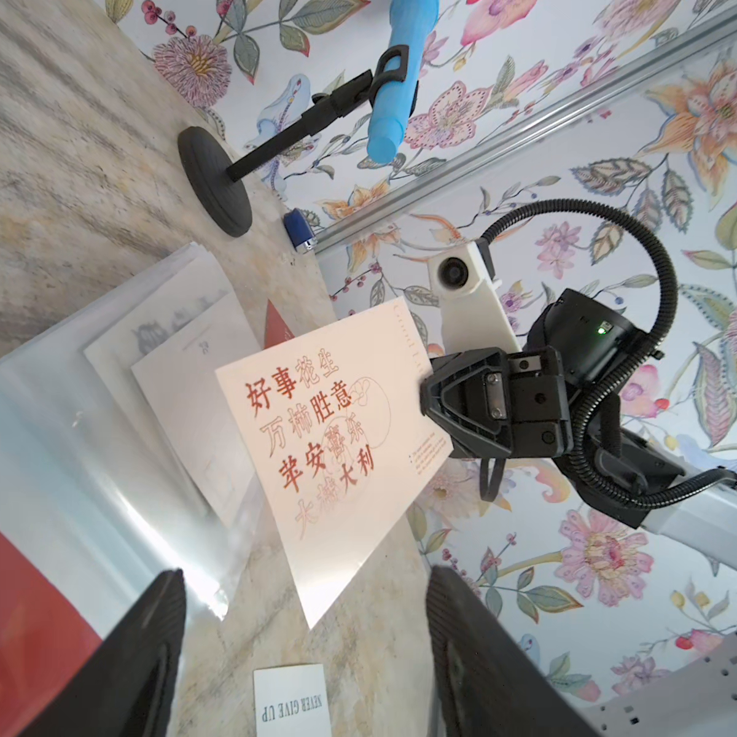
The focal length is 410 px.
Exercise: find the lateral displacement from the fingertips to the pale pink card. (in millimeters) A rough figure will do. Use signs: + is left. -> -15
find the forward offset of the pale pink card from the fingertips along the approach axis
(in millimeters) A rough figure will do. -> 80
